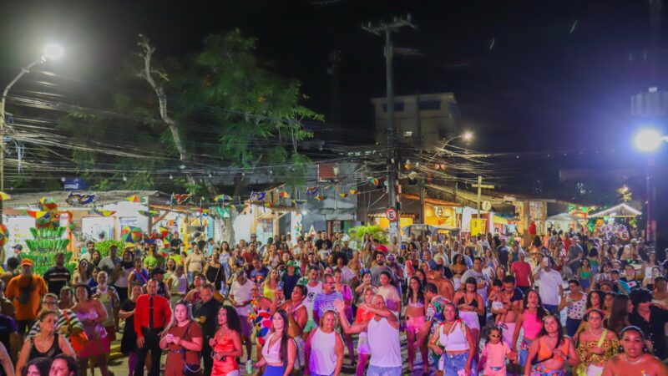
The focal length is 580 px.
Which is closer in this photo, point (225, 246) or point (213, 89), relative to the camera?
point (225, 246)

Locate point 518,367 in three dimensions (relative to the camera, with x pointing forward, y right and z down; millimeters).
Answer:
(8750, 2813, 2724)

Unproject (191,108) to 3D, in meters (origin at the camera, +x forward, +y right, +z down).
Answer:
(27.31, -6.76, -3.79)

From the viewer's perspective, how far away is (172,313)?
7457mm

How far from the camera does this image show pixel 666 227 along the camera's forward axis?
20609 mm

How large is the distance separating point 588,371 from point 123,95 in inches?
988

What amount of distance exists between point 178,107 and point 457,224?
20.7m

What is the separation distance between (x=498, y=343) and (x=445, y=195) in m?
33.6

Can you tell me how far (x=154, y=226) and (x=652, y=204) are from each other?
63.0ft

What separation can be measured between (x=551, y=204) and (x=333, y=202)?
27.2m

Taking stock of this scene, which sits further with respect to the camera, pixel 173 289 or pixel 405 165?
pixel 405 165

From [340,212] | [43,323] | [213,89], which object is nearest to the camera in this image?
[43,323]

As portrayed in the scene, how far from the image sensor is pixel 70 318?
7.04 meters

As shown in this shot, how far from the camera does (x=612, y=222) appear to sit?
5162 cm

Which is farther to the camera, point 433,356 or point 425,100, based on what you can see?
point 425,100

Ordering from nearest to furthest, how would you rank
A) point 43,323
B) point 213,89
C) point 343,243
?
point 43,323 → point 343,243 → point 213,89

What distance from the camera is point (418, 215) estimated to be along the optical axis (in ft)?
117

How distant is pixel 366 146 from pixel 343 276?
83.0 feet

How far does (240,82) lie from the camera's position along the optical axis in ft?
89.1

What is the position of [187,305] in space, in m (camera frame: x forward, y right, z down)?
(6.92, -1.76, 1.41)

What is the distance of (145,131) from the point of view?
29.0 meters

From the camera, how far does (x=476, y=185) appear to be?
3334 centimetres

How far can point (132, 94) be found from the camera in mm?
27672
